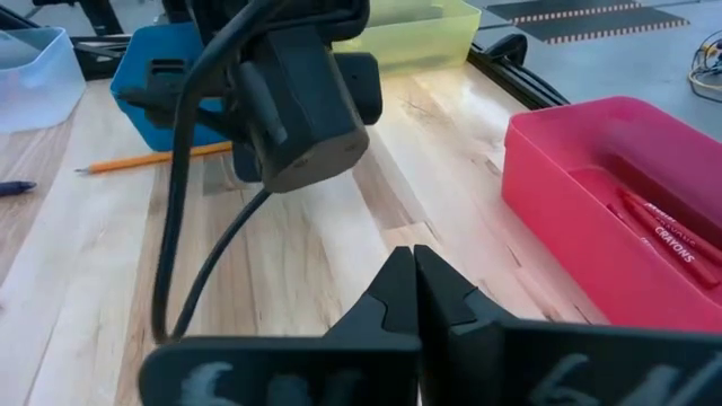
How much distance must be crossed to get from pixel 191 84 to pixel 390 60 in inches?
13.92

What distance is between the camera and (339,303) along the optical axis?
9.46 inches

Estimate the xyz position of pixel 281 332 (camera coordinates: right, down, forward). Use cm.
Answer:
(-5.3, 7.9, 22.6)

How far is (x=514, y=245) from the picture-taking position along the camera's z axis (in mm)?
277

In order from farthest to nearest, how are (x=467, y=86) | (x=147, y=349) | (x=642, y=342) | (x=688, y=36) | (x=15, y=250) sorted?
(x=688, y=36) > (x=467, y=86) > (x=15, y=250) > (x=147, y=349) > (x=642, y=342)

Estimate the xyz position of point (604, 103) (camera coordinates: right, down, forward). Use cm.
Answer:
(19.6, -8.3, 30.0)

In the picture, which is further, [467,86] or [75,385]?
[467,86]

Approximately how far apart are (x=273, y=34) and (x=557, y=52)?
3031 millimetres

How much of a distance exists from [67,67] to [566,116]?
0.533 meters

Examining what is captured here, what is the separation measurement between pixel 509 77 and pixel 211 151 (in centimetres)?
35.8

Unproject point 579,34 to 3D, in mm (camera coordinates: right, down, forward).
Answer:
(1691, -1354, 2892)

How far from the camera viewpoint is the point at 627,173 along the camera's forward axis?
31.5cm

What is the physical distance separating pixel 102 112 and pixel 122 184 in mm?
158

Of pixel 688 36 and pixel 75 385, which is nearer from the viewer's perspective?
pixel 75 385

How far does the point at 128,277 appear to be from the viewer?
10.00 inches

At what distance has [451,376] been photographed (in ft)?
0.215

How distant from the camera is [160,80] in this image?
0.269m

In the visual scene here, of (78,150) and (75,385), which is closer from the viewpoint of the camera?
(75,385)

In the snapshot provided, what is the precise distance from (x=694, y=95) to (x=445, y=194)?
8.676ft

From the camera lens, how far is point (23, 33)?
0.430 m

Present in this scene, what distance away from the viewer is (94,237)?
28.2cm

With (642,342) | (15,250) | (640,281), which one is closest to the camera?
(642,342)

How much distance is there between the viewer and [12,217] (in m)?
0.298
